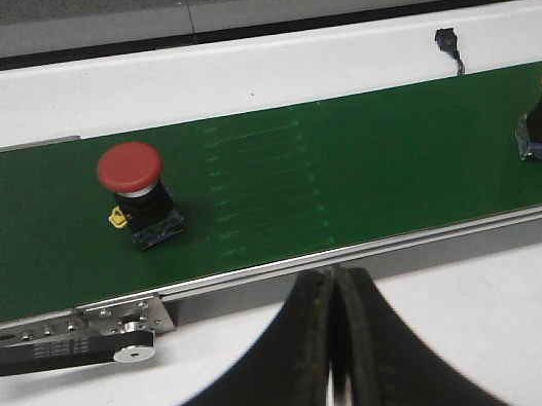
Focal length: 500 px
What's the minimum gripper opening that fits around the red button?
around 37 mm
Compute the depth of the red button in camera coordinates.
around 313 mm
